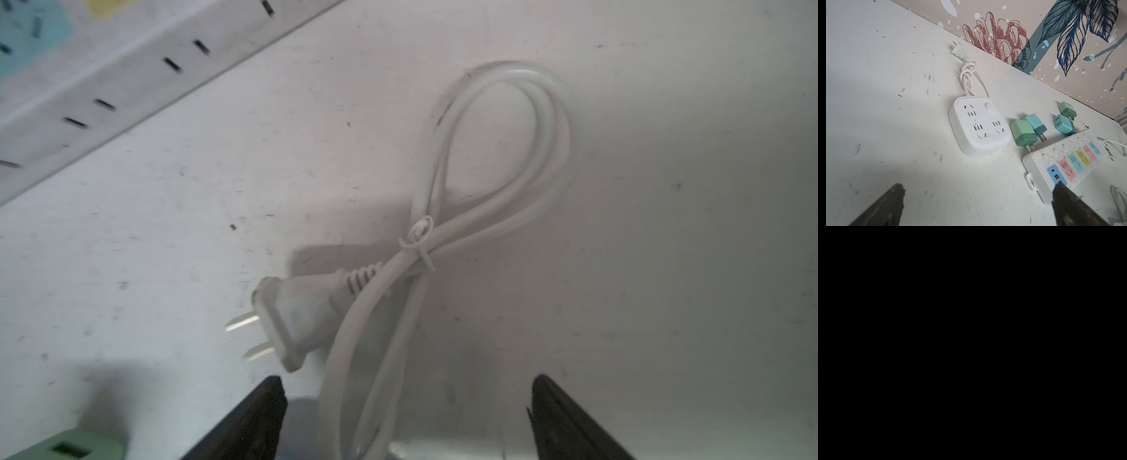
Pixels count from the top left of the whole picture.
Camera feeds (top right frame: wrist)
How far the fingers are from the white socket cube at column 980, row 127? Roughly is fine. About 16 cm
